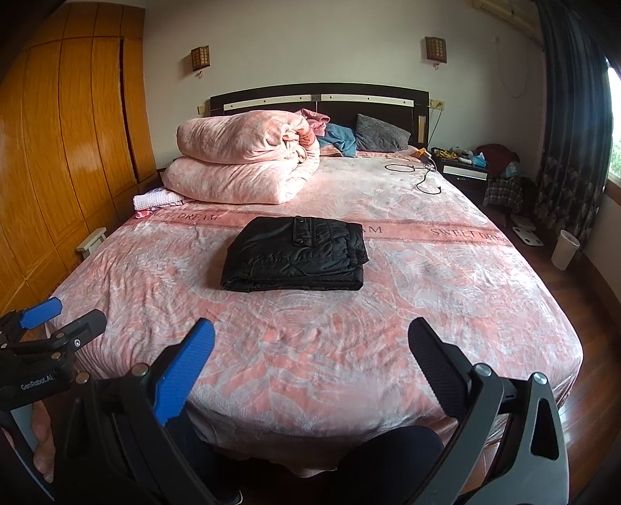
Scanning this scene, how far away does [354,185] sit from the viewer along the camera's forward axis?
1066mm

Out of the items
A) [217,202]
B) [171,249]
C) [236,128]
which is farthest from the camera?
[217,202]

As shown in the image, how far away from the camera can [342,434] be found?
0.293 meters

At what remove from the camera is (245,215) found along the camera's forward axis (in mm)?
852

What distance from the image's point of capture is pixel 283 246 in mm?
553

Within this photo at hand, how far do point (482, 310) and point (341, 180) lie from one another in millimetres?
886

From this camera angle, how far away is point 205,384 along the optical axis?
339 millimetres

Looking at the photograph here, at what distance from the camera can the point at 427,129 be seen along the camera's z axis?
1.683 m

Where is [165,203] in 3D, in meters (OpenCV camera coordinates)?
(-0.704, -0.246, 0.978)

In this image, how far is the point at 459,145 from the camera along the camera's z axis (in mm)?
1739

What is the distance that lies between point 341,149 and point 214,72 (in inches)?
58.77

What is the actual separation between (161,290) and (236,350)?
0.987 ft

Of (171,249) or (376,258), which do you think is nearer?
(376,258)

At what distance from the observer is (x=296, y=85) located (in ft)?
5.424

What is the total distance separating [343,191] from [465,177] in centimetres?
132.0

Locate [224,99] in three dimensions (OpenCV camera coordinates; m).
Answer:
(-0.804, -1.430, 1.753)

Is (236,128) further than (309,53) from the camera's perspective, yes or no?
No

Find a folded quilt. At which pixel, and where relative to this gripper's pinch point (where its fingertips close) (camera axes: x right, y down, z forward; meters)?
(241,166), offset (-0.289, -0.398, 0.773)

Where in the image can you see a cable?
(425,176)

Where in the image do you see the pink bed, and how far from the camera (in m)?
[446,279], 0.524 m
